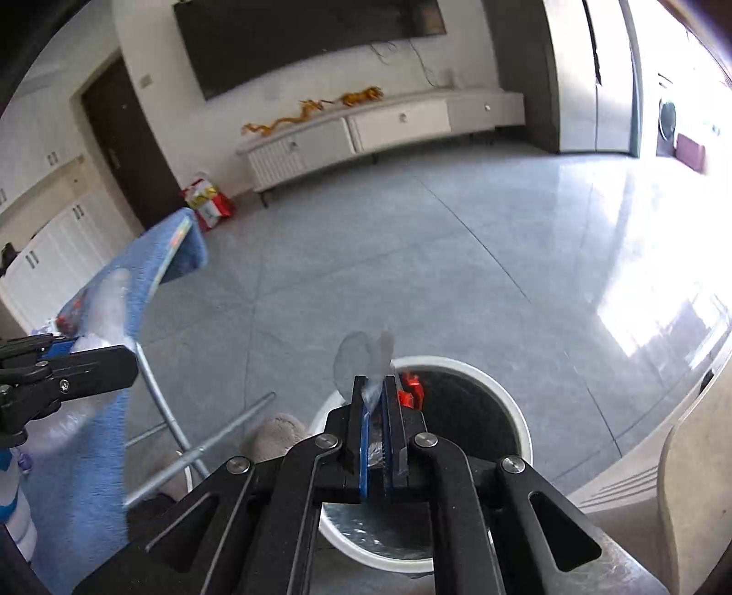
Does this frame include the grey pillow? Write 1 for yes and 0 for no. 0
Point to a blue towel, then give the depth in inches. [137, 284], 8.7 inches
Give a pixel on a scrap, and its distance along the optical axis in inches. [366, 362], 5.2 inches
What distance separates the point at [149, 316] from the camera (inches)? Leave out the unit. 44.7
distance from camera to the point at [211, 213] (inches)? Leave out the unit. 60.2
The bin further away than the point at [266, 232]? Write 1 for yes and 0 for no. 0
Give a pixel on a grey floor, and its distance along the optical axis in inches. [412, 256], 34.4 inches
